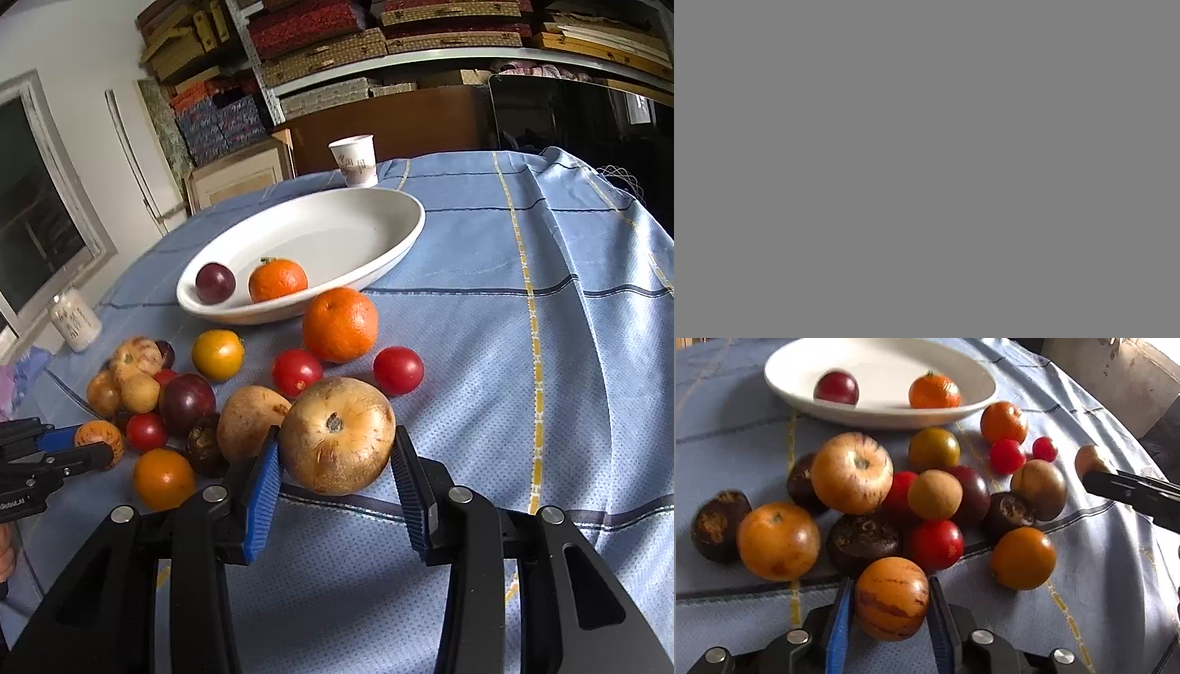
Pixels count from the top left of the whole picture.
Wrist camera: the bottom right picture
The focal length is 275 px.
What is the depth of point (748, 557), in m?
0.121
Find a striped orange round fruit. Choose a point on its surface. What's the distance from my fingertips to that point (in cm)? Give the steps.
Where the fingertips would meet: at (888, 589), depth ≈ 13.1 cm
Striped orange round fruit: at (891, 599), depth ≈ 10.0 cm
Forward = object depth - fingertip depth = 10.0 - 13.1 = -3.1 cm
Right of the fingertips ≈ 0.1 cm
Down from the fingertips ≈ -0.5 cm
Total distance = √(forward² + right² + down²) = √((-3.1)² + 0.1² + (-0.5)²) = 3.1 cm
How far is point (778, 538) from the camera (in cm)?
12.4
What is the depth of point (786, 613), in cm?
13.3
